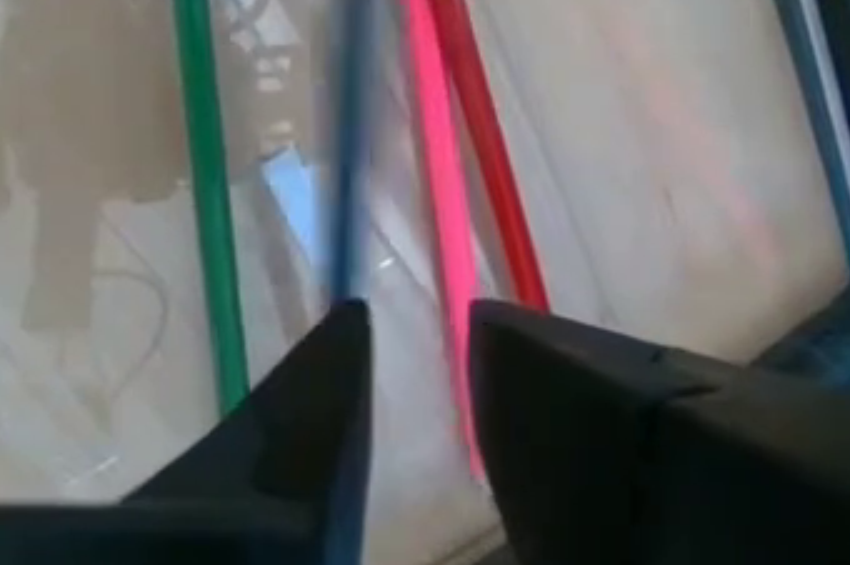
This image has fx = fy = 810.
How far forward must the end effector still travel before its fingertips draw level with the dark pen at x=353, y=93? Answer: 10 cm
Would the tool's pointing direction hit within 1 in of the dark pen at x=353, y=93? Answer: yes
